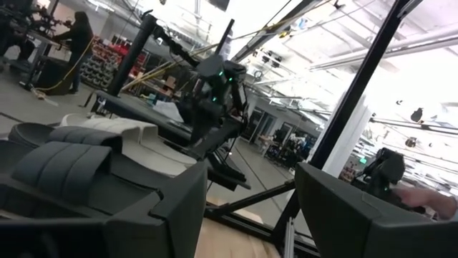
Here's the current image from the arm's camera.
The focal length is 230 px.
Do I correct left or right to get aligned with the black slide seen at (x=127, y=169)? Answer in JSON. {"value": "left"}
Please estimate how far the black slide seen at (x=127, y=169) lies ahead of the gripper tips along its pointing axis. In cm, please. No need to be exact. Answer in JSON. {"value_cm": 21}
